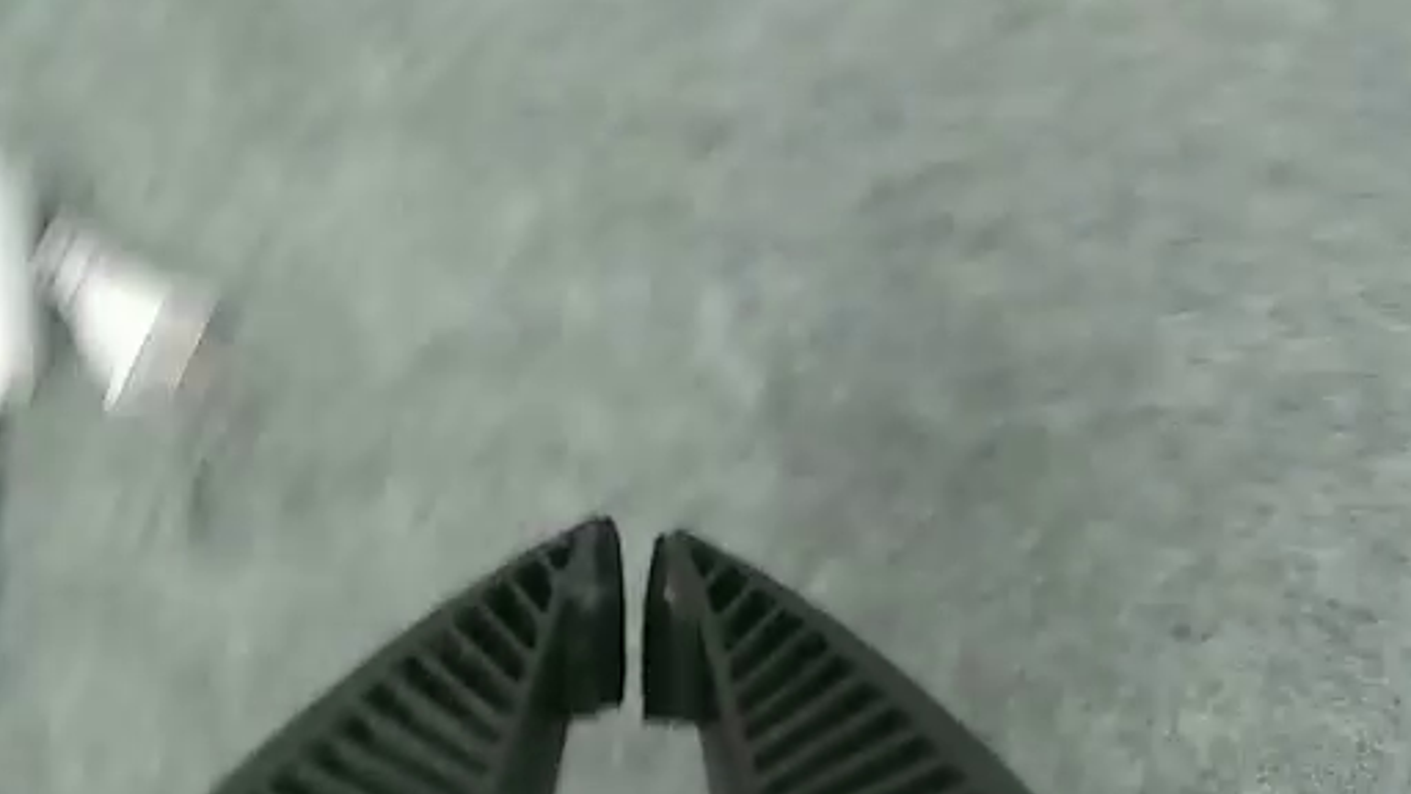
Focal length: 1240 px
From this vantage point, how far off is the plug at pixel (139, 318)? Round it. Reply in plain English.
=> It's roughly 24 cm from the lens.
Please work out how wide the plug at pixel (139, 318) is. Round it. Reply in plain English.
=> roughly 4 cm
